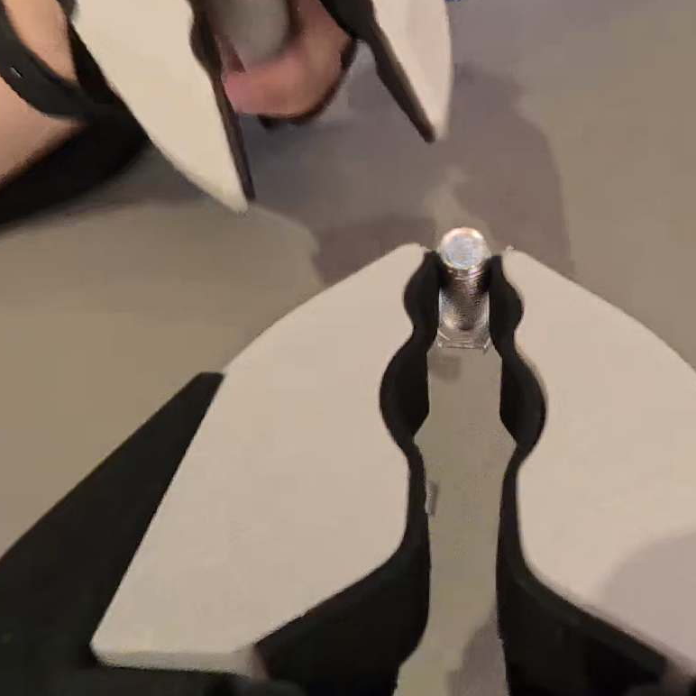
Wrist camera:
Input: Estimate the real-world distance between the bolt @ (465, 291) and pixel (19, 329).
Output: 29.0cm
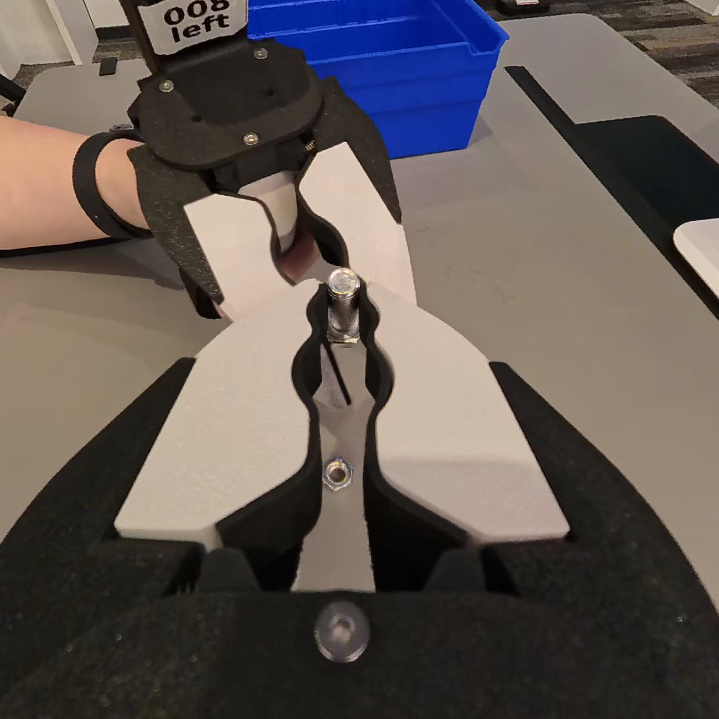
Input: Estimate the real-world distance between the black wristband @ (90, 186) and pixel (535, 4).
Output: 307.4cm
